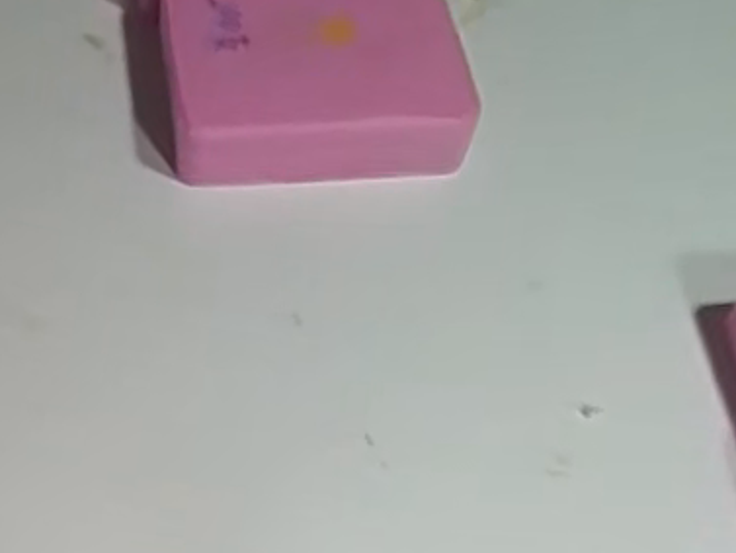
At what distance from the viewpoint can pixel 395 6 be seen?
10.59 inches

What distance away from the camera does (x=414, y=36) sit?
26.5 centimetres

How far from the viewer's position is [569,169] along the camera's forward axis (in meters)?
0.47

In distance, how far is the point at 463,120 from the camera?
256 mm

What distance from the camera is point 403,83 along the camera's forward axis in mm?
254

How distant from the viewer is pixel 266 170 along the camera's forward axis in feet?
0.83

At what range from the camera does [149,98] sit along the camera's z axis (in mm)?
273
